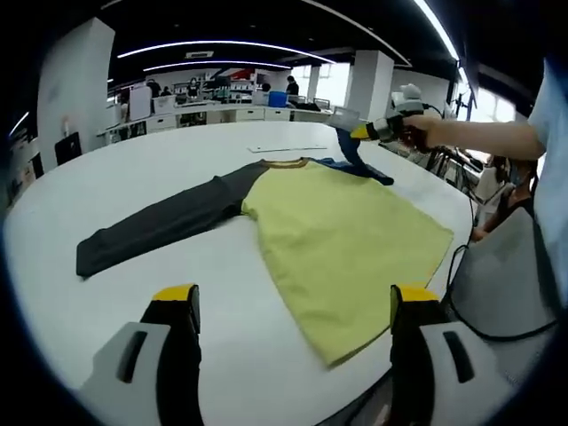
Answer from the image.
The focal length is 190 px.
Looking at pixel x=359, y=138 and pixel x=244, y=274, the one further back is pixel x=359, y=138.
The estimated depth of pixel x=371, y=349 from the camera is 12.9 cm.
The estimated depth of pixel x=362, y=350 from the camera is 13.0 cm.
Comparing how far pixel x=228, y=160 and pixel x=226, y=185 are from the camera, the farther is pixel x=228, y=160.
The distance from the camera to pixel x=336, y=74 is 472.6 cm.
